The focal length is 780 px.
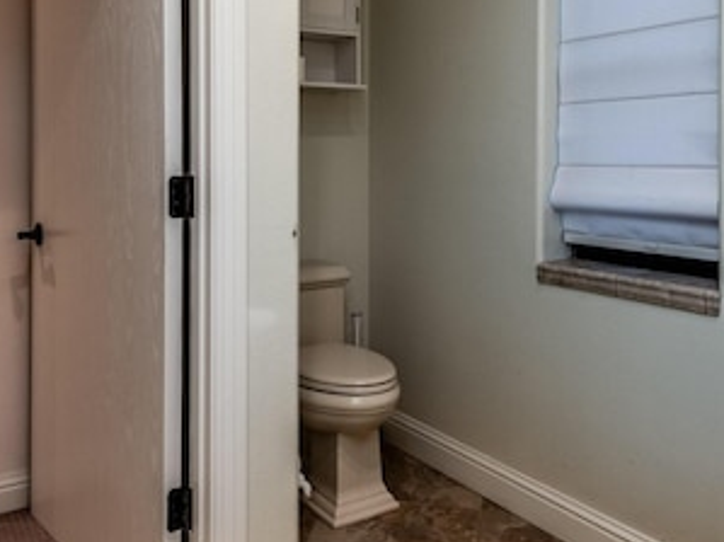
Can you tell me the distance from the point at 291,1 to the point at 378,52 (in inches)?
52.7

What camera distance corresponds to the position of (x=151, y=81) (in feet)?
6.06

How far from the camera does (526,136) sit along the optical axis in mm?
2438

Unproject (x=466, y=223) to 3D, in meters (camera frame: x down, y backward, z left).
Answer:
(-0.17, -2.75, -0.37)

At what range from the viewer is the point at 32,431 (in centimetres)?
271

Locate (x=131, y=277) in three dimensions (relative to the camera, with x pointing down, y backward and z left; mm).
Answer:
(9, -1999, 566)

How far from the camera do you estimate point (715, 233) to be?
1.97 m

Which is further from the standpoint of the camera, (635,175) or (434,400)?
(434,400)

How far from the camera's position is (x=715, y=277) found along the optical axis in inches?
81.3

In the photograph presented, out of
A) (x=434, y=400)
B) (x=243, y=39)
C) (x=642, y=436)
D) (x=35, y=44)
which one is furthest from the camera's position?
(x=434, y=400)

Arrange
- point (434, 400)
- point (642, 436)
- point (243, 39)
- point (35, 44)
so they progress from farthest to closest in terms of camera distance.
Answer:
point (434, 400) → point (35, 44) → point (642, 436) → point (243, 39)

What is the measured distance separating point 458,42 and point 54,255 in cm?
150

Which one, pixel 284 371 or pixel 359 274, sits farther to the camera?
pixel 359 274

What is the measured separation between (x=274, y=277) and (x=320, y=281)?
3.73ft

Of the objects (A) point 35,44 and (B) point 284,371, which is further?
(A) point 35,44

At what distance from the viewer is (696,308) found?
1.94m

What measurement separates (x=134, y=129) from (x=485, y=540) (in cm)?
158

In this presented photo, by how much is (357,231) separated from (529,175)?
1020 mm

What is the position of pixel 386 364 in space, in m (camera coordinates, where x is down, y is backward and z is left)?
(0.30, -2.63, -0.09)

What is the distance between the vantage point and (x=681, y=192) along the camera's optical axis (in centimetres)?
201

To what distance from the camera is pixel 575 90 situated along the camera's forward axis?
2.33 meters

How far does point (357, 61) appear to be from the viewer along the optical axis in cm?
308

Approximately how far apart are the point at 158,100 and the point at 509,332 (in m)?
1.37
